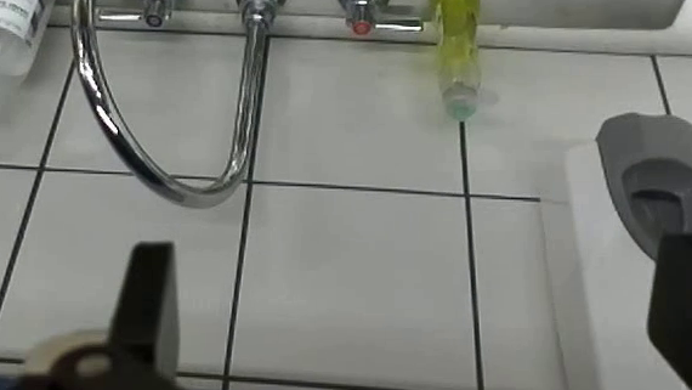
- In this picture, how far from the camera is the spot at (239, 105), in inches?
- 32.4 inches
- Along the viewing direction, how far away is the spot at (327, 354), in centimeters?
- 72.8 centimeters
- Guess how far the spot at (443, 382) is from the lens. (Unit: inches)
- 28.4 inches
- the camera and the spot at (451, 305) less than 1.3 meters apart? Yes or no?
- yes
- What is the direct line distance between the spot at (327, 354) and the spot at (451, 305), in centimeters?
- 11.6 centimeters
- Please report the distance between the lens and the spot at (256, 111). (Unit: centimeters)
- 89.3 centimeters
